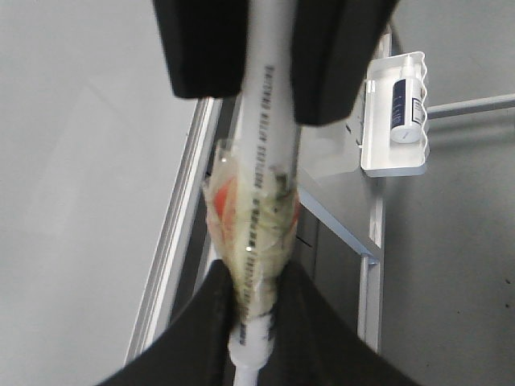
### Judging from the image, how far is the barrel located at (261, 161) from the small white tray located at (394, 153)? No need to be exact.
20 in

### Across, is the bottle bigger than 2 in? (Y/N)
N

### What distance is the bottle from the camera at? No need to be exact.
22 in

